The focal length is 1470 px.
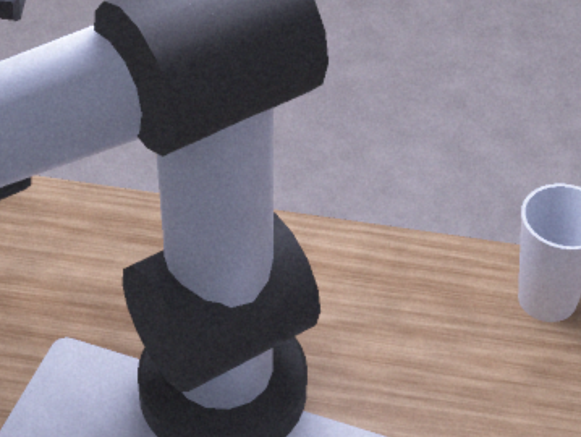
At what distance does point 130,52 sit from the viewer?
3.071 ft

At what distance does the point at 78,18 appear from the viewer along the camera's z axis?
2.578 metres

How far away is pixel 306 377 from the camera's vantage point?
4.020ft

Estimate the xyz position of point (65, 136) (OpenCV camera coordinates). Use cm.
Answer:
(-15.1, -5.5, 98.6)

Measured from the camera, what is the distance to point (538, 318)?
1310mm

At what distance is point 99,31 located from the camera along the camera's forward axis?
0.970 m

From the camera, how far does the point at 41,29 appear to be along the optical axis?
8.383 feet

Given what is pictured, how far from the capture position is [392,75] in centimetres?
249.2

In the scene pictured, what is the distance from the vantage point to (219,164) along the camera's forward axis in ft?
3.267
